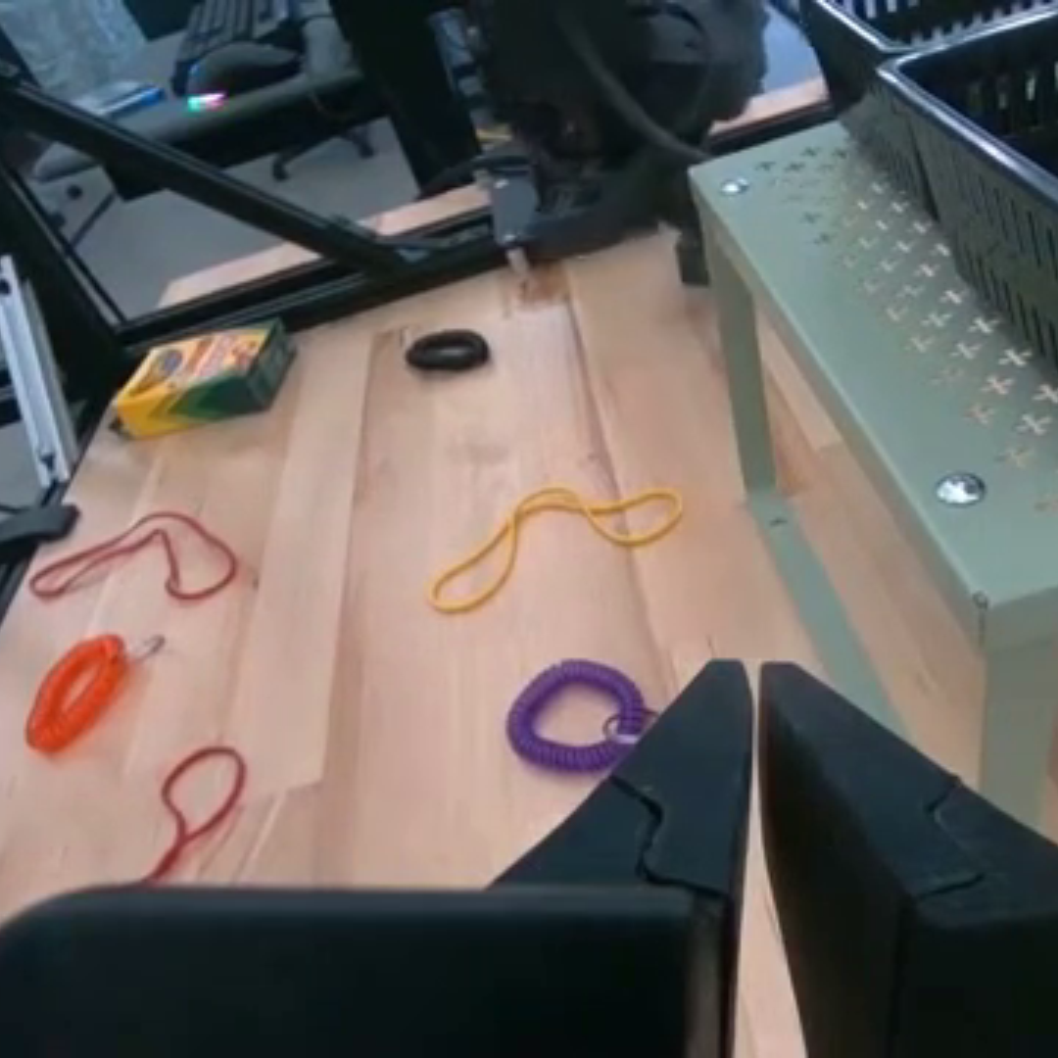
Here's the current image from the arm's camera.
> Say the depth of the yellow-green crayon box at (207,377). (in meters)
0.596
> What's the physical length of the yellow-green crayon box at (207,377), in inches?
4.5
